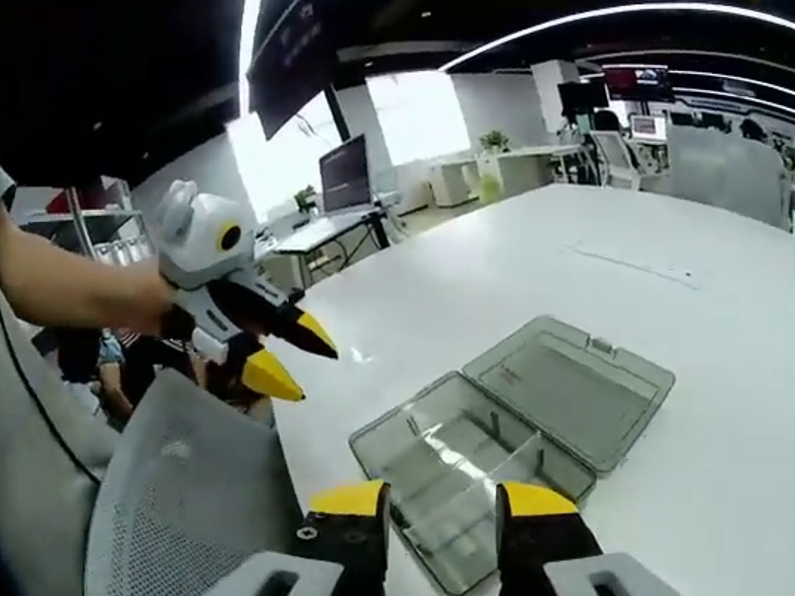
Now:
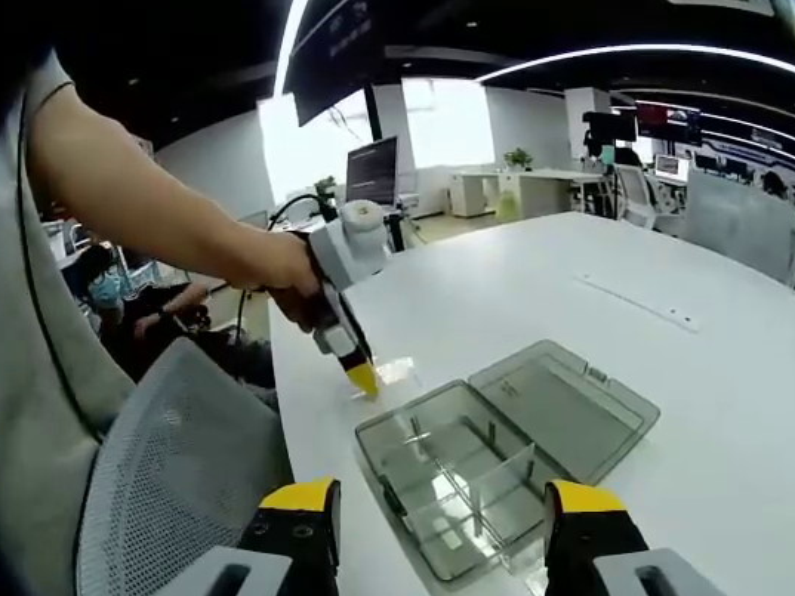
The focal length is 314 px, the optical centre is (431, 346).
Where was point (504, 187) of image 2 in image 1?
[483, 170]
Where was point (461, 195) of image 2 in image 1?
[442, 186]
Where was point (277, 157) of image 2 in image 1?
[253, 175]
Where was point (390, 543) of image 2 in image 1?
[400, 556]
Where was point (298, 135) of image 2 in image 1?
[269, 150]
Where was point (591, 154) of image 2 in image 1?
[570, 124]
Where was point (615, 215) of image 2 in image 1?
[599, 182]
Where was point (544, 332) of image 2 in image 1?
[539, 308]
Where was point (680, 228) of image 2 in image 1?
[666, 186]
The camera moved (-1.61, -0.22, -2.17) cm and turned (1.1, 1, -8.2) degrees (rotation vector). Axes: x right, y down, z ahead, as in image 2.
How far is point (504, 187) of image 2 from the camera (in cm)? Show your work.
In image 1: (483, 170)
Lens distortion: too large to triangulate
Depth by eye ≈ 376.5 cm
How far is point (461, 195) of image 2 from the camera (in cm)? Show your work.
In image 1: (442, 186)
Lens distortion: too large to triangulate
Depth by eye ≈ 438.4 cm
